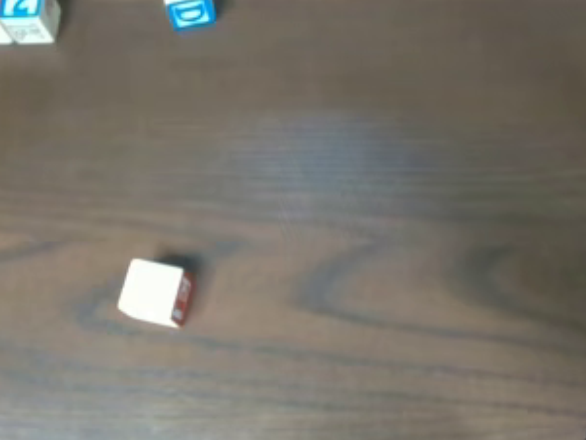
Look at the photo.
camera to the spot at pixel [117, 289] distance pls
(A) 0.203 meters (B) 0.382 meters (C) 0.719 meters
(B)
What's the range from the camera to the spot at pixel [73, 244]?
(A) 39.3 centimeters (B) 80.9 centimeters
(A)
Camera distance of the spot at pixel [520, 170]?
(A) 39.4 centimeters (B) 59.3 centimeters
(A)
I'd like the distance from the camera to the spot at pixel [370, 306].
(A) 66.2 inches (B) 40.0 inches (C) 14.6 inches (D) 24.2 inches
(C)
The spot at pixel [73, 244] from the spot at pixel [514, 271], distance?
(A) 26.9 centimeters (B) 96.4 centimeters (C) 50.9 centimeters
(A)
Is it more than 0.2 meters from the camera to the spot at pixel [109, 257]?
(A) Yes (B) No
(A)
